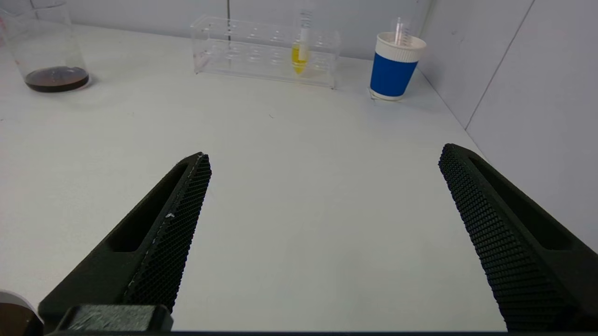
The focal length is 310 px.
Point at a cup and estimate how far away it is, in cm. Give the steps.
Position in the image: (397, 57)
Edge pixels: (389, 99), (400, 45)
Size in the image = sqrt((400 - 389)^2 + (99 - 45)^2) = 55 px
Real size: about 8.8 cm
Distance = focal length * real size / size in the image = 310 * 8.8 / 55 = 49.6 cm
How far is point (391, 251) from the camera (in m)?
0.267
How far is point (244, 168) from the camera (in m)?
0.331
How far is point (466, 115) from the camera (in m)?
0.464
